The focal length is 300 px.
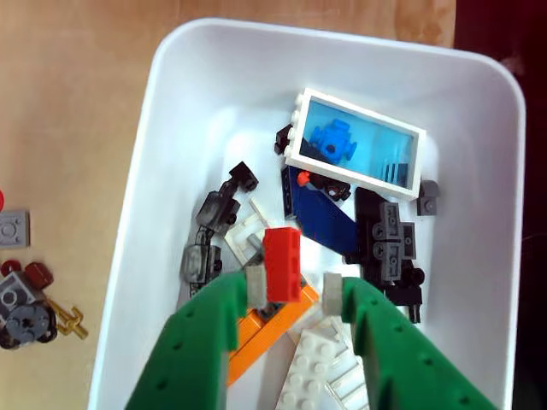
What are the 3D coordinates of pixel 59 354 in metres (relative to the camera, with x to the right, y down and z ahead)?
(-0.153, 0.105, 0.212)

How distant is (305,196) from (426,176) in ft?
0.307

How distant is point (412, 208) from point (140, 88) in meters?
0.230

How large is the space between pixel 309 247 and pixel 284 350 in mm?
77

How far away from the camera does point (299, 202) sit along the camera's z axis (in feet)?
0.711

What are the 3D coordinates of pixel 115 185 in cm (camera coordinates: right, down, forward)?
(-11.9, -1.8, 22.7)

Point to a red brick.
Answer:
(282, 264)

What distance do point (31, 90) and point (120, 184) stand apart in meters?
0.107

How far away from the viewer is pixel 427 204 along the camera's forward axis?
21.9cm

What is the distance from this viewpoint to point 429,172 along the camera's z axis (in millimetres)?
224

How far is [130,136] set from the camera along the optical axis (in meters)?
0.230

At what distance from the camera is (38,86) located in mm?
233

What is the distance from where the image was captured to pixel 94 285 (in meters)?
0.219

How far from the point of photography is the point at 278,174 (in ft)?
0.748

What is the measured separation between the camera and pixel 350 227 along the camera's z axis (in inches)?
8.63
